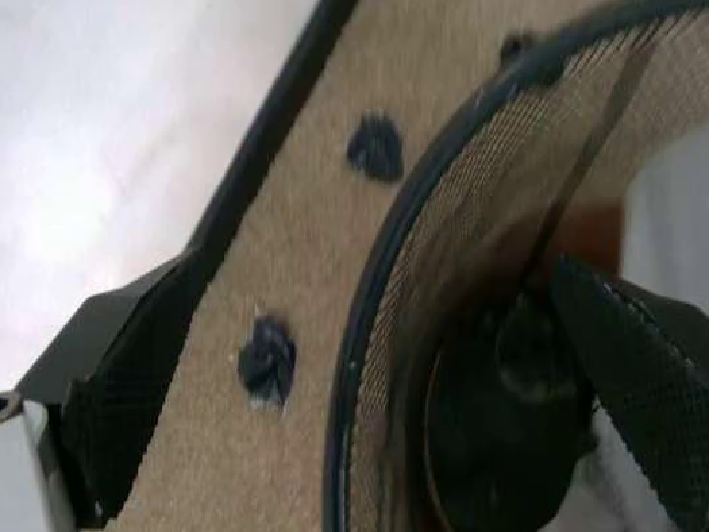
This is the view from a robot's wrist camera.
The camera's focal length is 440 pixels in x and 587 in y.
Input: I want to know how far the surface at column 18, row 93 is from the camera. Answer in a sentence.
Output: Along the camera's viewing axis, the surface at column 18, row 93 is 213mm out.
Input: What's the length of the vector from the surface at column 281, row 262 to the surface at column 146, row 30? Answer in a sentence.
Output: The actual distance between the surface at column 281, row 262 and the surface at column 146, row 30 is close to 204mm.
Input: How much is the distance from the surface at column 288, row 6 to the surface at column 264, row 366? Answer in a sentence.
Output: Taking depth into account, the surface at column 288, row 6 and the surface at column 264, row 366 are 243mm apart.
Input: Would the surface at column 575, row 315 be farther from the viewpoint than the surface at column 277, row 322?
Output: no
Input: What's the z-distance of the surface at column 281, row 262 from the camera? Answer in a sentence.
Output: The camera sees the surface at column 281, row 262 at a depth of 426mm.
